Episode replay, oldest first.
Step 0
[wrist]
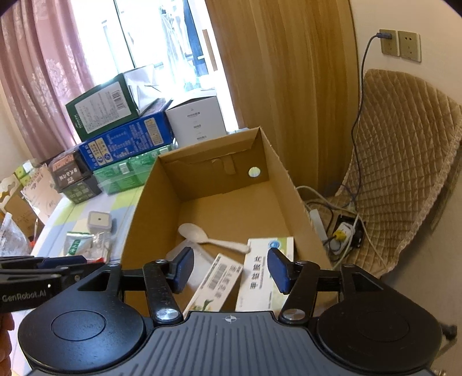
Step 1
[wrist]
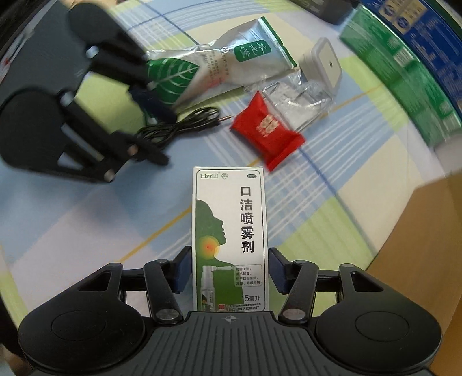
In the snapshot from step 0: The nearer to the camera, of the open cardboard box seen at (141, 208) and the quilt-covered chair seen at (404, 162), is the open cardboard box.
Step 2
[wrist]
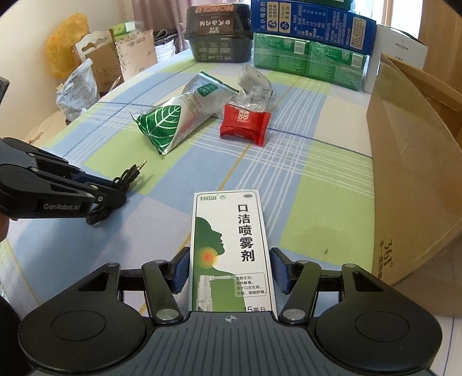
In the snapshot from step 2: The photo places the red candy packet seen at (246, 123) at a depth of 10.1 inches.
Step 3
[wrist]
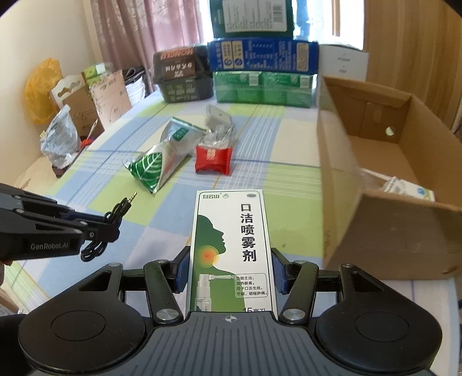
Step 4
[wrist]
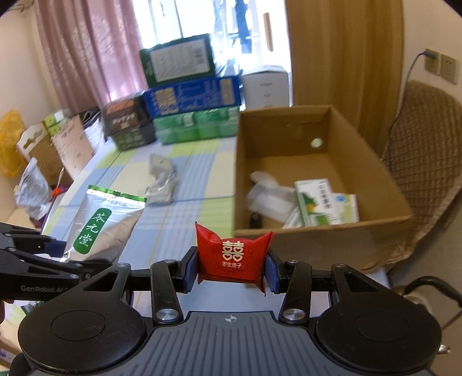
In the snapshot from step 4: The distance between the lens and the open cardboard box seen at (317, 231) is 7.8 inches.
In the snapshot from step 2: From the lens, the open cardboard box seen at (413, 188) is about 4.6 inches away.
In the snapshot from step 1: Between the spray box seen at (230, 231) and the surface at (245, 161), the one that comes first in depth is the spray box seen at (230, 231).
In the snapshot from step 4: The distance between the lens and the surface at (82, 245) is 6.9 inches.
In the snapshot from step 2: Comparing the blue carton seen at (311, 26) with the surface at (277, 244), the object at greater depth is the blue carton seen at (311, 26).
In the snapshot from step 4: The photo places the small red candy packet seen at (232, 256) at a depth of 4.8 inches.
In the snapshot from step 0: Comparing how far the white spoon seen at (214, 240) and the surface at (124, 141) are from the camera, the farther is the surface at (124, 141).
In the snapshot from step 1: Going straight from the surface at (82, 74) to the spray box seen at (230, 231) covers 5.1 inches.
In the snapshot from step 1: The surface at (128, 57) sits 4.5 inches from the camera.
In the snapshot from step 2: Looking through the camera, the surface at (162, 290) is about 2.8 inches away.
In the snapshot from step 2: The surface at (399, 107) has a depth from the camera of 6.0 inches.
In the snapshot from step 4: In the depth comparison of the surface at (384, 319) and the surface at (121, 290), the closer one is the surface at (384, 319).
